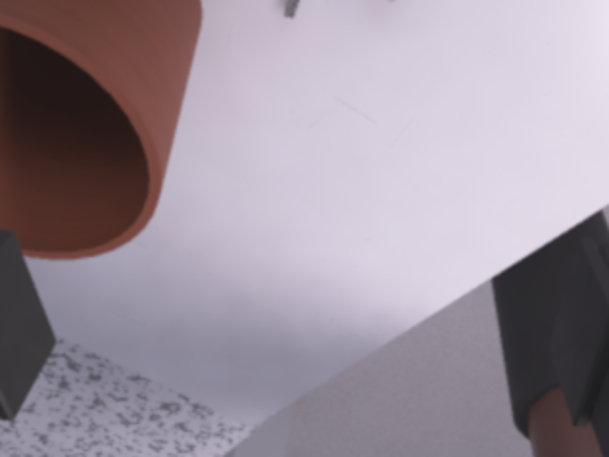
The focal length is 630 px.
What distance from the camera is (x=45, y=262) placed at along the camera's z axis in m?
0.335

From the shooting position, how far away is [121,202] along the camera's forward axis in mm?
193

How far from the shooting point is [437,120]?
25.3 centimetres

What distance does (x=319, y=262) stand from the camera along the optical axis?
0.315 meters

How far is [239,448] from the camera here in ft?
4.684

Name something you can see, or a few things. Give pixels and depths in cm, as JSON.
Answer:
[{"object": "cup", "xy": [22, 102], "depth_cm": 21.5}]
